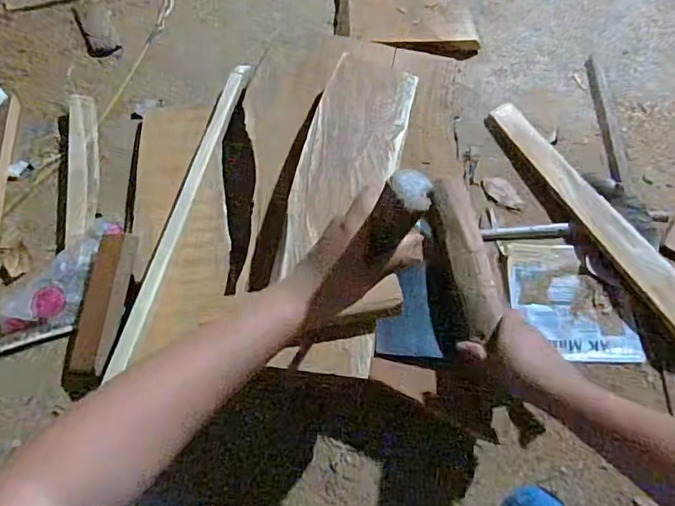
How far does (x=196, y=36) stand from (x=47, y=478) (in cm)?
78.5

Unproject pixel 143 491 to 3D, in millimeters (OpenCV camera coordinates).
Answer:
(-117, 140, 306)

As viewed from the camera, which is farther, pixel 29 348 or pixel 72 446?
pixel 29 348

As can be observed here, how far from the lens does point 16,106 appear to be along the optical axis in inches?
31.39

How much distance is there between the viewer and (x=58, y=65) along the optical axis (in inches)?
32.48

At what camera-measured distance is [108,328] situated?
645 mm

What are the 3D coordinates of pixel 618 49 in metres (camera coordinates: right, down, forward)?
(0.521, -0.381, 0.856)

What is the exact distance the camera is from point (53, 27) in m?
0.844

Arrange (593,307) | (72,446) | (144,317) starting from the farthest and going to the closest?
(593,307)
(144,317)
(72,446)

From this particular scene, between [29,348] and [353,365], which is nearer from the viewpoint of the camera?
[353,365]

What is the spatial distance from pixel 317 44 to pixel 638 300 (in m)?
0.617

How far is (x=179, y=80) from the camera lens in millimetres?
818

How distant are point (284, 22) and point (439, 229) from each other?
521 millimetres

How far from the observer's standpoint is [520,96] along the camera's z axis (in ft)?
2.699

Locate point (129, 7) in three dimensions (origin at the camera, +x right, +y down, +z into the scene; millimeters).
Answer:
(-400, -473, 865)

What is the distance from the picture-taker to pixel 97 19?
33.40 inches

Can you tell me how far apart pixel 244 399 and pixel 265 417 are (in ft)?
0.114

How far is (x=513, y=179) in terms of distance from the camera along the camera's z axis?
29.97 inches

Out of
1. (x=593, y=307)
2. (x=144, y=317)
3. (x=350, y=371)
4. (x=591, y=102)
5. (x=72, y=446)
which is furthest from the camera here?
(x=591, y=102)

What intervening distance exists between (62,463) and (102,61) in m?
0.761

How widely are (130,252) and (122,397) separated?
396 mm

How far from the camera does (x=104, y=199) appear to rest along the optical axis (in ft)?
2.416
